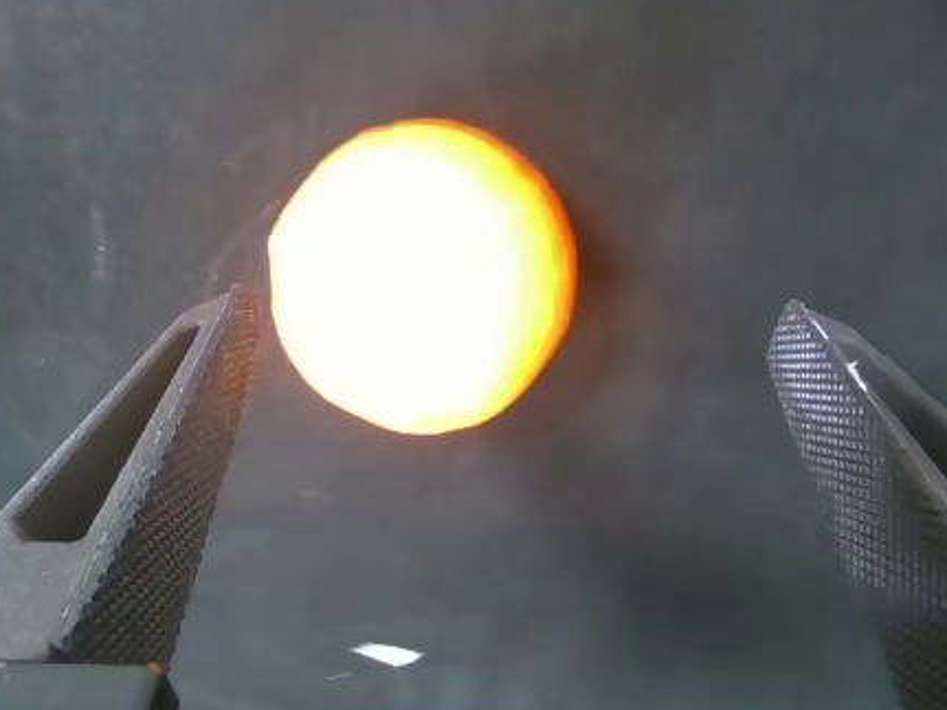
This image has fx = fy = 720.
Wider than 1 inch? I mean the orange. Answer yes or no.
Answer: yes
Where along the depth axis is the orange, counting from the camera, in inches? Just the number.
Answer: 6.1
